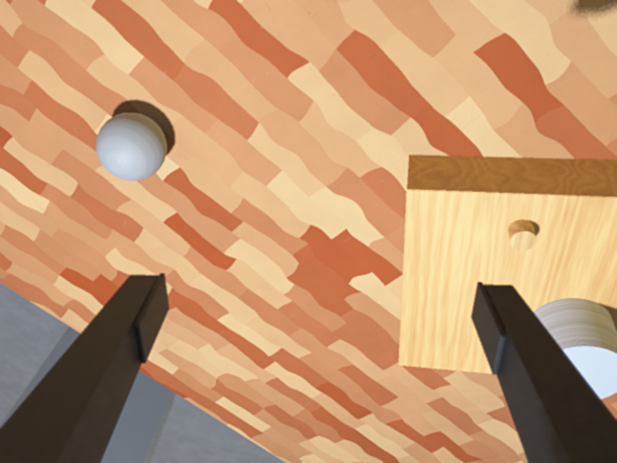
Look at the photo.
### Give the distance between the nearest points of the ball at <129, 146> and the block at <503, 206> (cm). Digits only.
14.2

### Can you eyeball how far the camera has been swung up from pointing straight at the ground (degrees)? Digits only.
39

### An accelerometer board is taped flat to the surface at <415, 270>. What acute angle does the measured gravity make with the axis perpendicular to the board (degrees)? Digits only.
0

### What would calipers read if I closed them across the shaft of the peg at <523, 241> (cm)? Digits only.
1.3

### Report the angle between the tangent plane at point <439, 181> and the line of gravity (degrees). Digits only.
0

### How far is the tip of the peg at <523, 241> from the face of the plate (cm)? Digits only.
1.0

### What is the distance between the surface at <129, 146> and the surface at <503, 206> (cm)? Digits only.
20.5

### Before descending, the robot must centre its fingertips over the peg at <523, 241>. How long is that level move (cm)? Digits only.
11.8

